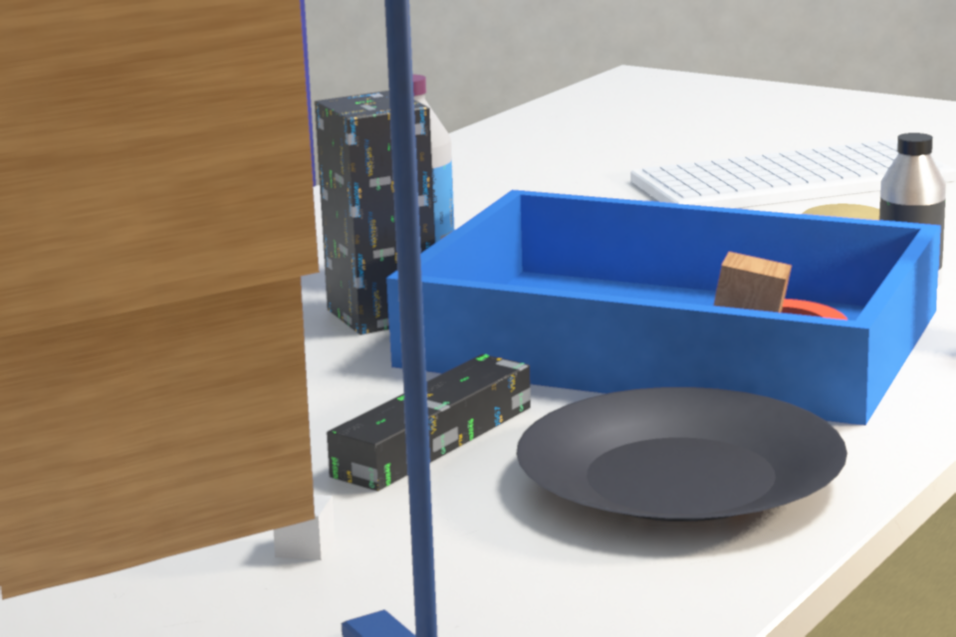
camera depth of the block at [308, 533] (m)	1.3
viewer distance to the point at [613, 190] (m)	2.1
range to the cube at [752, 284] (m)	1.6
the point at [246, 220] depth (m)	1.0
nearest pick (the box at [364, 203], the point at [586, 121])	box at [364, 203]
